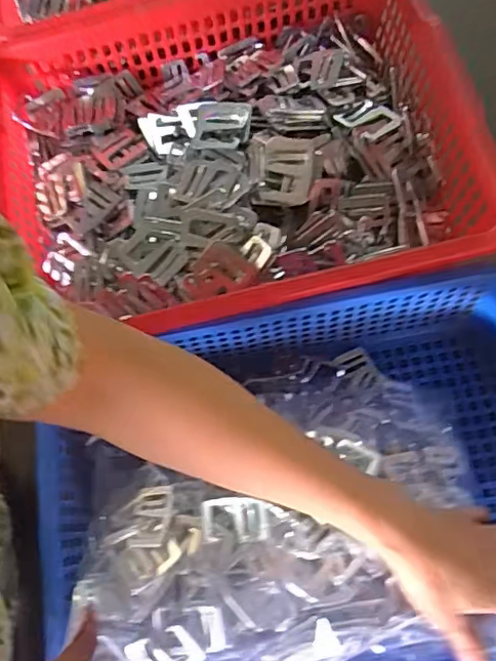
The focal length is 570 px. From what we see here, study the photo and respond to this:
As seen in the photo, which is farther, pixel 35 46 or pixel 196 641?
pixel 35 46

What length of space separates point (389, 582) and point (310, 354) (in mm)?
227

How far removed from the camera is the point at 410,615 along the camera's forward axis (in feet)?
1.38

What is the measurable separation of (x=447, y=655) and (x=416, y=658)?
2.1cm

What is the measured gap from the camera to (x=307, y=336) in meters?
0.57

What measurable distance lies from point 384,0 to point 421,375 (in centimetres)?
43.3

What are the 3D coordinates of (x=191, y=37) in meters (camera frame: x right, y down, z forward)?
(-0.068, -0.348, 0.663)

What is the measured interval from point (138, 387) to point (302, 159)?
0.33m

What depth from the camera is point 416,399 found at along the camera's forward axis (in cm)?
57.8

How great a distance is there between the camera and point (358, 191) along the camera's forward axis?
60.0 centimetres

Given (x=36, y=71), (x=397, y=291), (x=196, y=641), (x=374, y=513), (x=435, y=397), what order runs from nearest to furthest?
(x=374, y=513)
(x=196, y=641)
(x=397, y=291)
(x=435, y=397)
(x=36, y=71)

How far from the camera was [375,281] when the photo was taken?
1.675ft

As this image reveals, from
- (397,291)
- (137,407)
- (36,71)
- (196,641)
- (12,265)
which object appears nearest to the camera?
(12,265)

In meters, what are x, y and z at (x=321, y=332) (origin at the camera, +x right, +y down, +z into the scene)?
(0.071, 0.002, 0.569)

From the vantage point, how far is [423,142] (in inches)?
23.93

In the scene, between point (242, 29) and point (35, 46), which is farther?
point (242, 29)

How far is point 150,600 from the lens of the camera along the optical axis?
0.45 meters

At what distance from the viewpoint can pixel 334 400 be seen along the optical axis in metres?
0.56

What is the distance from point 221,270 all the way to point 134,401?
264 mm

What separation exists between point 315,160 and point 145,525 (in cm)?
37.2

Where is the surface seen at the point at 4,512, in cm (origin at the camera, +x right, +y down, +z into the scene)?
(-22.3, 16.7, 51.2)

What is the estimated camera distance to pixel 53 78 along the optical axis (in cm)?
65.6
